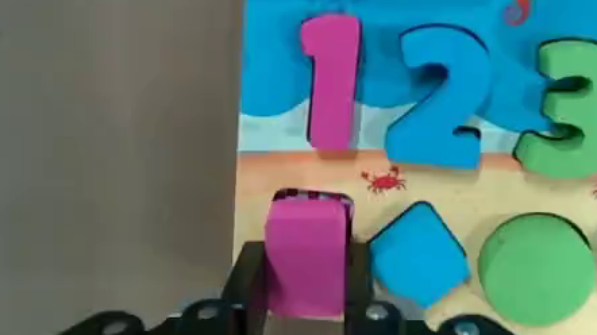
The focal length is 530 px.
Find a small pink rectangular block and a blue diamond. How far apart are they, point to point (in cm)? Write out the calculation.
Small pink rectangular block: at (304, 239), depth ≈ 14.2 cm
Blue diamond: at (413, 257), depth ≈ 15.0 cm
Difference across the image ≈ 3.2 cm
Depth difference = 15.0 − 14.2 = 0.8 cm
Straight-line distance = √(difference across the image² + depth difference²) = √(3.2² + 0.8²) = 3.3 cm
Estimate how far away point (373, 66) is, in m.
0.142
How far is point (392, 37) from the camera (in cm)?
14.0
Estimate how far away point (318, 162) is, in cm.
14.9
